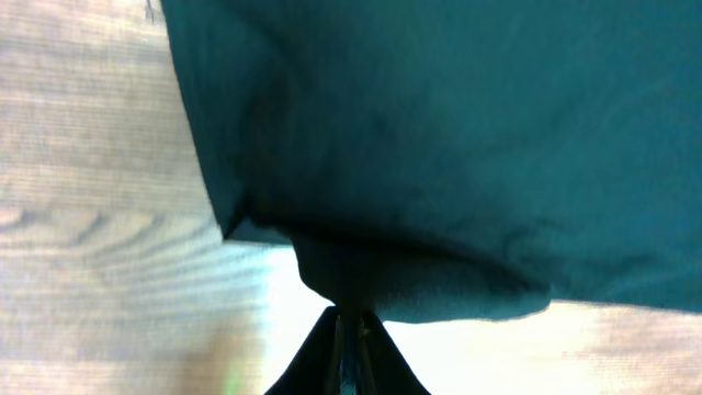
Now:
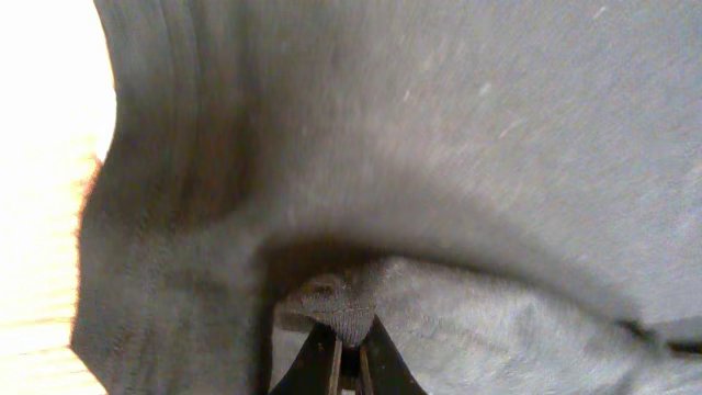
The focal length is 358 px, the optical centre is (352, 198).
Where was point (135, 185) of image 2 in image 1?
out of view
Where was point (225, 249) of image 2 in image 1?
out of view
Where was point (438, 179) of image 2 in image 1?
out of view
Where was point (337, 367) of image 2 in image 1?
on the gripper
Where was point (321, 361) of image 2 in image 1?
on the gripper
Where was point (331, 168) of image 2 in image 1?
out of view
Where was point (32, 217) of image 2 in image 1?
out of view
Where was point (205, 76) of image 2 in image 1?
out of view
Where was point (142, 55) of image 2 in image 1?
out of view
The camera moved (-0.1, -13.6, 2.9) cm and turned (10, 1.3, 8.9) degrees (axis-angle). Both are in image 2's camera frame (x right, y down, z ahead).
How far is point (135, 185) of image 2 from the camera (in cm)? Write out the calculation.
Match in image 1: out of view, so can't triangulate
Estimated depth: about 11.7 cm
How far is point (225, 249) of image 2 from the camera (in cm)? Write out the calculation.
Match in image 1: out of view, so can't triangulate
Estimated depth: about 12.7 cm
